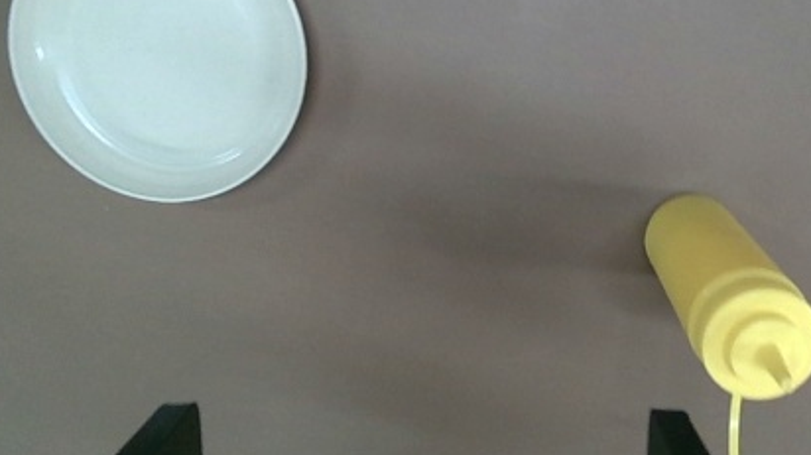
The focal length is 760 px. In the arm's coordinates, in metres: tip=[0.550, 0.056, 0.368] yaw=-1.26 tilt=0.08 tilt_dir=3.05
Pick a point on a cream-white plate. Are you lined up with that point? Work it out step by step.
Cream-white plate: at (154, 28)
Where the gripper would land: (478, 133)
Gap right in the image ≈ -0.220 m
Gap up in the image ≈ 0.075 m
Image right, in the arm's axes = (cos(yaw), sin(yaw)) = (cos(-1.26), sin(-1.26)) = (0.306, -0.952)
Image up, in the arm's axes = (-sin(yaw), cos(yaw)) = (0.952, 0.306)
Move = gap right * image right + gap up * image up = -0.220 * (0.306, -0.952) + 0.075 * (0.952, 0.306) = (0.004, 0.232) m
Goal = tip + move = (0.550, 0.056) + (0.004, 0.232) = (0.554, 0.288) m
Length of the move = sqrt(0.004^2 + 0.232^2) = 0.232 m
Lined up (within 0.02 m)? 0.232 >= 0.02, so no
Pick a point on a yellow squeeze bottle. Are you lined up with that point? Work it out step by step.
Yellow squeeze bottle: at (748, 324)
Where the gripper would land: (478, 133)
Gap right in the image ≈ 0.138 m
Gap up in the image ≈ -0.067 m
Image right, in the arm's axes = (cos(yaw), sin(yaw)) = (cos(-1.26), sin(-1.26)) = (0.306, -0.952)
Image up, in the arm's axes = (-sin(yaw), cos(yaw)) = (0.952, 0.306)
Move = gap right * image right + gap up * image up = 0.138 * (0.306, -0.952) + (-0.067) * (0.952, 0.306) = (-0.022, -0.152) m
Goal = tip + move = (0.550, 0.056) + (-0.022, -0.152) = (0.528, -0.096) m
Length of the move = sqrt((-0.022)^2 + (-0.152)^2) = 0.154 m
Lined up (within 0.02 m)? 0.154 >= 0.02, so no
